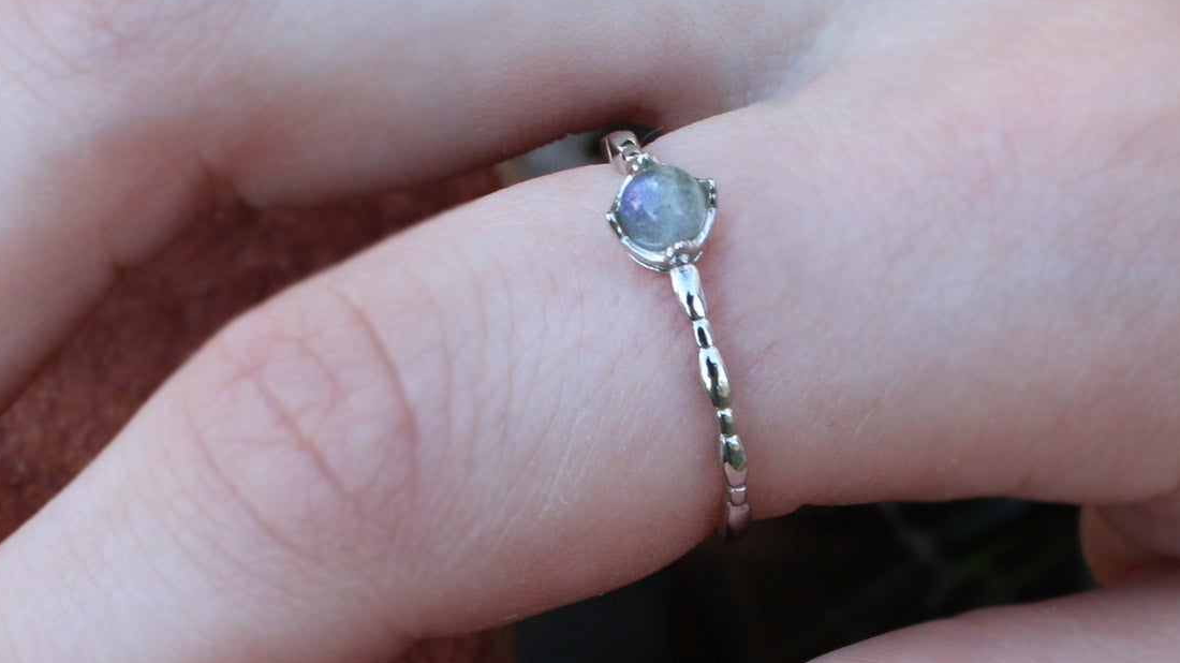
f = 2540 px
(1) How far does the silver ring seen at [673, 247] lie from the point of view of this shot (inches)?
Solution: 4.4
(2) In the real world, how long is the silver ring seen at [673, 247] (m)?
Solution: 0.018
